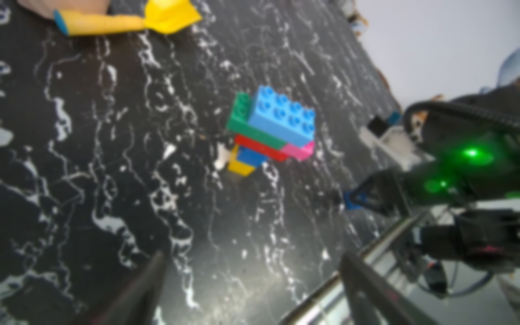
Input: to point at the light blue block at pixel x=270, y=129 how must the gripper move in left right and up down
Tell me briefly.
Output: Slide 0.015 m right and 0.034 m up.
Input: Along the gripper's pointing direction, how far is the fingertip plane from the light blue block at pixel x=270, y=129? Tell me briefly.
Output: Close to 0.101 m.
